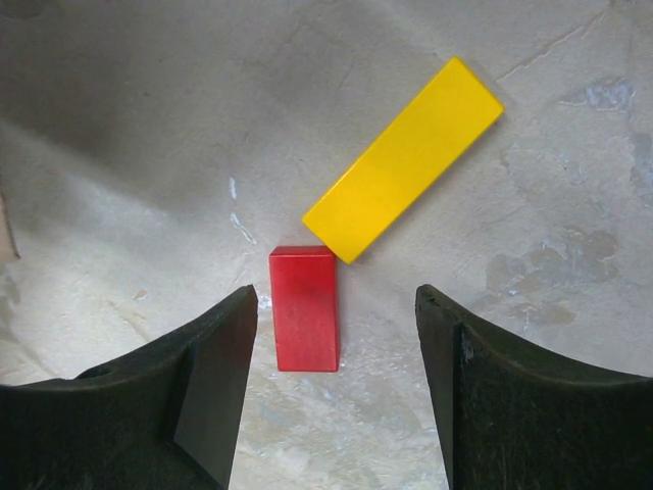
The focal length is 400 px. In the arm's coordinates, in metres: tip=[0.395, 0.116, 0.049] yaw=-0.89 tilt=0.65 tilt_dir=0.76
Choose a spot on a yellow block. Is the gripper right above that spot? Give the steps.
Yellow block: at (452, 111)
Spot straight below the gripper: (333, 274)
Error right in the image ≈ 0.045 m
Error up in the image ≈ 0.065 m
Image right, in the arm's axes = (cos(yaw), sin(yaw)) = (cos(-0.89), sin(-0.89)) = (0.629, -0.777)
Image up, in the arm's axes = (-sin(yaw), cos(yaw)) = (0.777, 0.629)
Move = error right × image right + error up × image up = 0.045 × (0.629, -0.777) + 0.065 × (0.777, 0.629) = (0.079, 0.006) m
New position = tip + move = (0.395, 0.116) + (0.079, 0.006) = (0.474, 0.122) m
Distance to move = √(0.079² + 0.006²) = 0.079 m
Lined up (within 0.02 m)? 0.079 ≥ 0.02, so no
